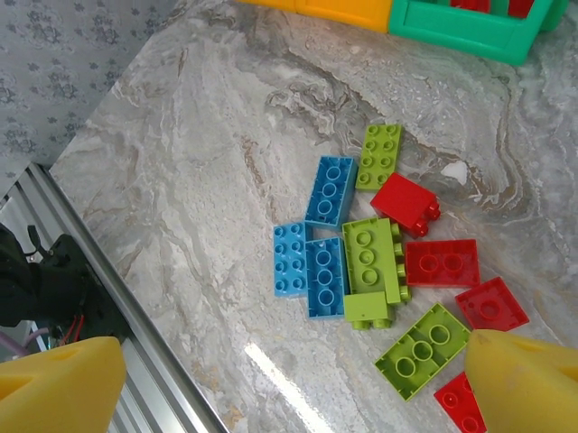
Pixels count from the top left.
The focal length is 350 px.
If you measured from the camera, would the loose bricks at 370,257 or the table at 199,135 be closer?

loose bricks

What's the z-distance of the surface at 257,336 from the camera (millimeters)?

317

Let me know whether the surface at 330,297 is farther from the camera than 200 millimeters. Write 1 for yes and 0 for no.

1

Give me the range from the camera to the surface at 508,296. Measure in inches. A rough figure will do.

9

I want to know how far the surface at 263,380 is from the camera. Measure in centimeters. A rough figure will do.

30

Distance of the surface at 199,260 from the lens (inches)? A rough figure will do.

15

